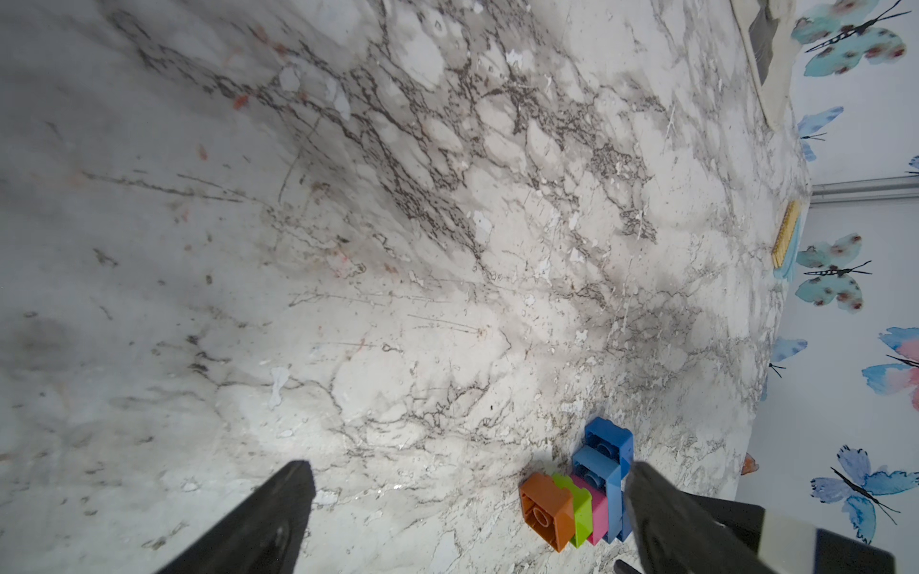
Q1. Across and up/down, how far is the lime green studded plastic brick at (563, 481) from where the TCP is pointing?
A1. Shift 0.074 meters to the right and 0.138 meters down.

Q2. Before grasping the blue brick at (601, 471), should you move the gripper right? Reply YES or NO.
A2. YES

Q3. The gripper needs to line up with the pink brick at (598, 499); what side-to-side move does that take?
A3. It's 0.101 meters to the right.

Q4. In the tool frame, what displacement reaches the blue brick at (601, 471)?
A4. The hand-frame displacement from the fingertips to the blue brick at (601, 471) is 0.106 meters to the right, 0.138 meters down and 0.100 meters forward.

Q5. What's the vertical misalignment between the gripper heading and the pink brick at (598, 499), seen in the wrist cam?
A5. It's 0.150 meters down.

